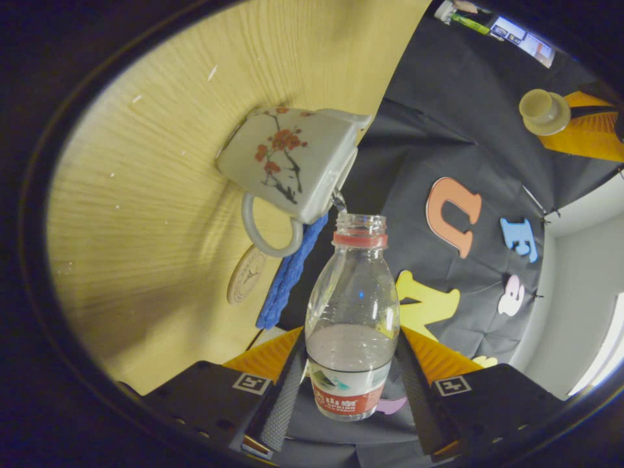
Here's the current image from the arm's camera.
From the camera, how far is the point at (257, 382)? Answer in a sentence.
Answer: Looking through the camera, the point at (257, 382) is about 6.7 cm away.
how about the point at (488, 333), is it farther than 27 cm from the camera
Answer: yes
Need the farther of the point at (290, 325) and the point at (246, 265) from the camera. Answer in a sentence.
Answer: In terms of distance to the camera, between the point at (290, 325) and the point at (246, 265) the larger belongs to the point at (290, 325).
